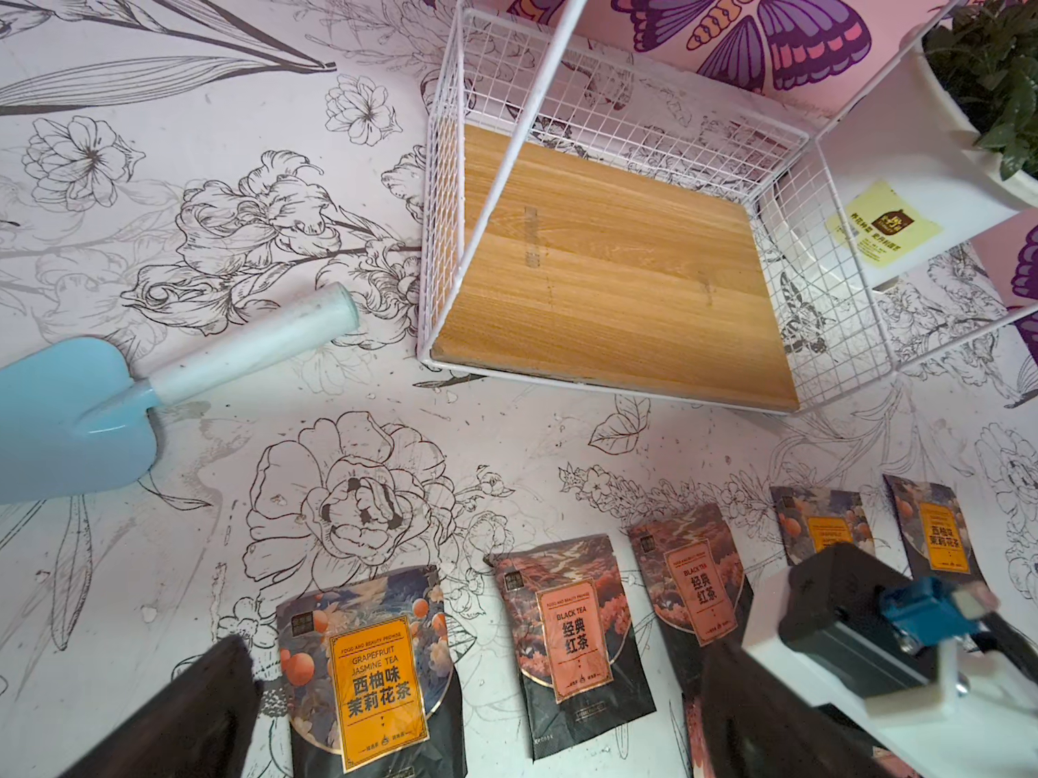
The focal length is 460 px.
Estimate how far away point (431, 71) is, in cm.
37.4
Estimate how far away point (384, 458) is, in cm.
25.3
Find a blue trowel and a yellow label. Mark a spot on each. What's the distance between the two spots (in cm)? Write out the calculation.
Blue trowel: at (42, 432), depth ≈ 20.4 cm
Yellow label: at (380, 707), depth ≈ 20.5 cm
Gap in the image plane ≈ 18.8 cm
Depth gap = 20.5 - 20.4 = 0.1 cm
Straight-line distance = √(gap in the image plane² + depth gap²) = √(18.8² + 0.1²) = 18.8 cm
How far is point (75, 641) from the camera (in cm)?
18.8
